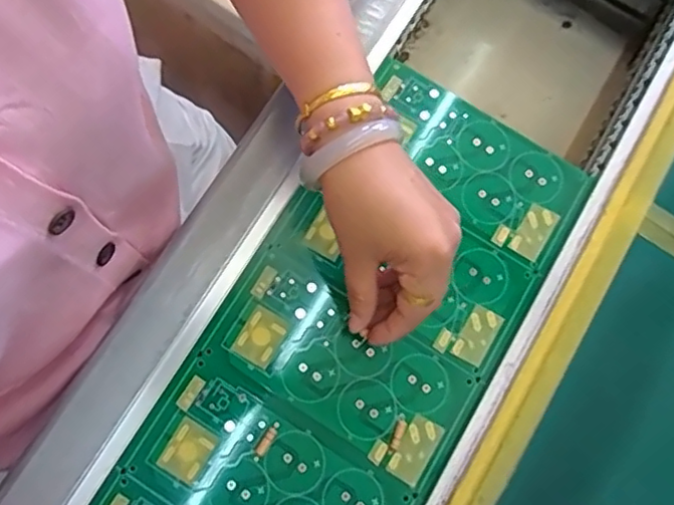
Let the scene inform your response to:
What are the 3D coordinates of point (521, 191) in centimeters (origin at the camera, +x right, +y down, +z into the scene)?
(12.2, -4.1, 43.0)

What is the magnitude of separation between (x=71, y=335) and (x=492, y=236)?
0.905 ft

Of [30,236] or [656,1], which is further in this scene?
[656,1]

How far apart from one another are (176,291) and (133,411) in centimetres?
7.4

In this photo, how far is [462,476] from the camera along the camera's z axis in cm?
38.3

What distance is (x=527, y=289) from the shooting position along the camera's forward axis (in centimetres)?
41.8

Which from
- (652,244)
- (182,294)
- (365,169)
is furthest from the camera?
(652,244)

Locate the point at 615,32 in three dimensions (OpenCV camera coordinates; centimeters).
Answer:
(24.3, -19.4, 56.6)

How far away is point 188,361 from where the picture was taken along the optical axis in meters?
0.384

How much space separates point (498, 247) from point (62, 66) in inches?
11.24

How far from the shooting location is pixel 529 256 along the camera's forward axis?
422 mm

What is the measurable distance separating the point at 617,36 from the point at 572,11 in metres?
0.045

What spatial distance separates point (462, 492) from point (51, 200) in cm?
27.9

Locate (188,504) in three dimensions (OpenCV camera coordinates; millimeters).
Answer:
(-87, 147, 368)

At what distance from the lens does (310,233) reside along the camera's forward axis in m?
0.405

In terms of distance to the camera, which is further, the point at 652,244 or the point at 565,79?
the point at 565,79

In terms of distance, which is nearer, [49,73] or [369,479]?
[49,73]

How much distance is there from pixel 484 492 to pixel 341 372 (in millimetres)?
105

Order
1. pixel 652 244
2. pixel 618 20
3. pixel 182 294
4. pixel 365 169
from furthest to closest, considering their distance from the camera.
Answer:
pixel 618 20 > pixel 652 244 > pixel 182 294 > pixel 365 169

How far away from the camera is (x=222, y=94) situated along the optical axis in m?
0.837

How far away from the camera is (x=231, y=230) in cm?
39.2

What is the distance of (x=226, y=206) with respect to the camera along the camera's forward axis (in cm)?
39.7

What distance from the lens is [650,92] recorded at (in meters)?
0.453
